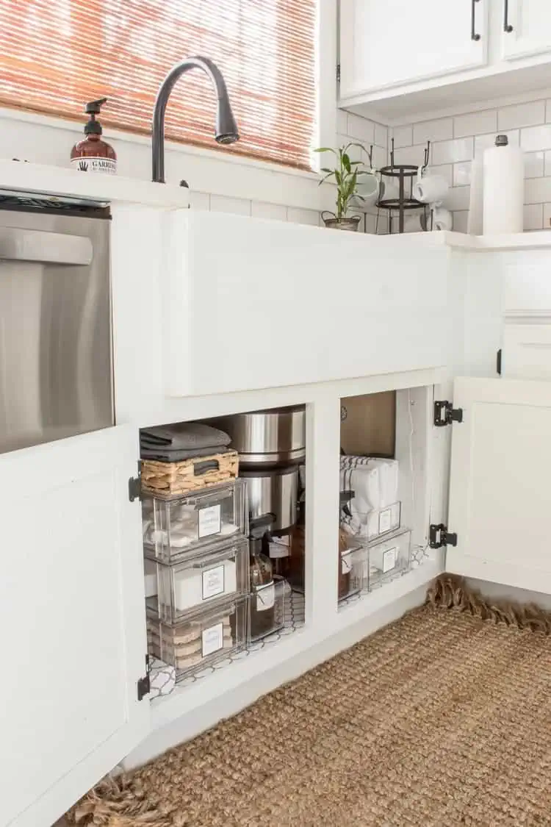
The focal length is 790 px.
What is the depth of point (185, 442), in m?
1.67
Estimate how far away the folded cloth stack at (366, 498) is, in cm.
219.3
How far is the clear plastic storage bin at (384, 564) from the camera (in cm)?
226.0
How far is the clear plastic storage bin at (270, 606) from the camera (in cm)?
184.1
